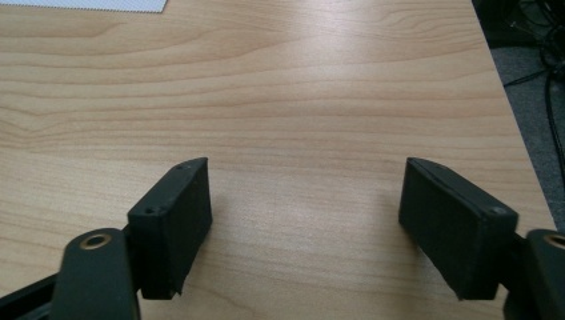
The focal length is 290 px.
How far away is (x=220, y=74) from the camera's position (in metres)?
0.141

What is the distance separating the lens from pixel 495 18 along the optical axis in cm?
122.0

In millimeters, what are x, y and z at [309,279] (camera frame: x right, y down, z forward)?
(10, 39, 96)

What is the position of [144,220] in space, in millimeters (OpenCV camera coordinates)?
(-29, 13, 61)

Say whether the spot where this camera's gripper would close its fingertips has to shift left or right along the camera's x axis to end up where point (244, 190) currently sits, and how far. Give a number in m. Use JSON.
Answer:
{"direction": "left", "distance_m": 0.023}

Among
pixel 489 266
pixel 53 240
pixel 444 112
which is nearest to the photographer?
pixel 489 266

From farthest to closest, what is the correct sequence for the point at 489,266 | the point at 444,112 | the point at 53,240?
the point at 444,112 > the point at 53,240 > the point at 489,266

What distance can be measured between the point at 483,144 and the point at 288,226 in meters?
0.090

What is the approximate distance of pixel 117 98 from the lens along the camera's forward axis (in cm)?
13.4

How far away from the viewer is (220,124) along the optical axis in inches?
4.98

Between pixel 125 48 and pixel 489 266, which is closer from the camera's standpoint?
pixel 489 266

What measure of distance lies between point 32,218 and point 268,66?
0.380 ft

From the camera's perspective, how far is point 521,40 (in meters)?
1.165

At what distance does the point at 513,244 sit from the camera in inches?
2.57

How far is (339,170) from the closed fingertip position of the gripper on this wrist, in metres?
0.015

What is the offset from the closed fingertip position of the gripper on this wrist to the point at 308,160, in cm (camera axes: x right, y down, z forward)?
(0.2, -0.8, 0.6)

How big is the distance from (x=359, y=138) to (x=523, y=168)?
6.6 cm

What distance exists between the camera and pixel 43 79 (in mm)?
140

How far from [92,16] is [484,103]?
0.211 metres

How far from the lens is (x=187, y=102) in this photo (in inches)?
5.22

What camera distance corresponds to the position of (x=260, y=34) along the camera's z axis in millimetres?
156

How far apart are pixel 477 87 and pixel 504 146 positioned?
3.3 centimetres

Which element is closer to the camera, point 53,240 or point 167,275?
point 167,275

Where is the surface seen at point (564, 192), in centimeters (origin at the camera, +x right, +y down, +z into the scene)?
(84.8, 9.5, 86.2)

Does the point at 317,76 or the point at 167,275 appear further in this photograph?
the point at 317,76

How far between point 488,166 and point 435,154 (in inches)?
0.82

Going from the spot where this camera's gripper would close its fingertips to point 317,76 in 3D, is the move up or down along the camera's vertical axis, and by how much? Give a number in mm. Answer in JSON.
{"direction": "up", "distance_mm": 49}
